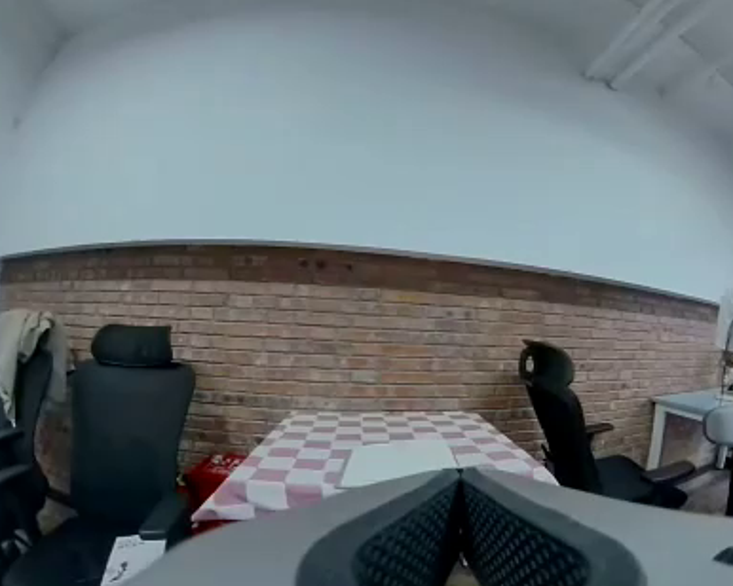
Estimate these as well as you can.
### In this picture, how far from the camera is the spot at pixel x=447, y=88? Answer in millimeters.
1224 mm

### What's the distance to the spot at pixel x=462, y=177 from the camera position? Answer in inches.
45.8 in

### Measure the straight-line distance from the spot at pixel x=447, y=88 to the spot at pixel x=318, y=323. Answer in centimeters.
124.7 cm

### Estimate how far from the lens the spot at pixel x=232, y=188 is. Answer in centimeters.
118.6 cm

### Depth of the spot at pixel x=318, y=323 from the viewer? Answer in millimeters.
1236 mm

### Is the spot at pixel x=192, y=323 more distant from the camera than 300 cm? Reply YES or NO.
NO

